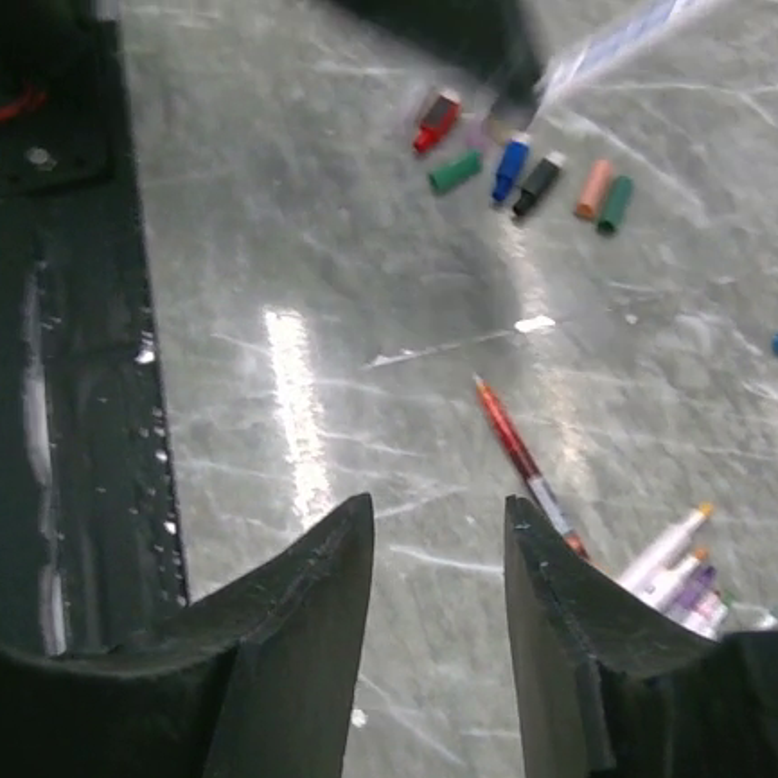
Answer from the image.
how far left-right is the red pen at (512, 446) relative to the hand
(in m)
0.030 metres to the right

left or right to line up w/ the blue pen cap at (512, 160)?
right

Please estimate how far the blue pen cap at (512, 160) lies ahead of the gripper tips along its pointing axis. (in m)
approximately 0.281 metres

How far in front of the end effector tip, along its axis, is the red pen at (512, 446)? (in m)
approximately 0.140 metres

